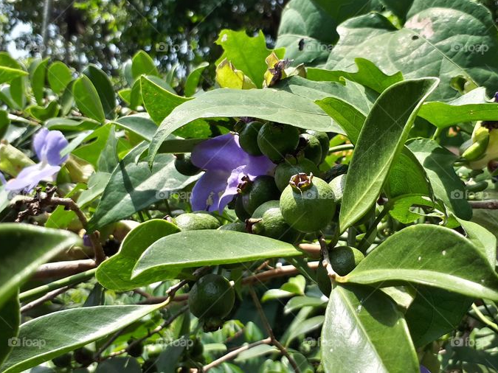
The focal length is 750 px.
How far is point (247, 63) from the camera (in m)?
0.462
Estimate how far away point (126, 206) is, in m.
0.410
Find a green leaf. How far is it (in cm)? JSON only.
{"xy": [246, 107], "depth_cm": 34.1}
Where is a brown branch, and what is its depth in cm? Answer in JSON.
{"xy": [63, 268], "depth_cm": 41.7}
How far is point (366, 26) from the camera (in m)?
0.505
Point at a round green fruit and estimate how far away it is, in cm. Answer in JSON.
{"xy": [308, 203], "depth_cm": 31.4}
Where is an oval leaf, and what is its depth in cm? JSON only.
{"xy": [209, 250], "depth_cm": 28.6}
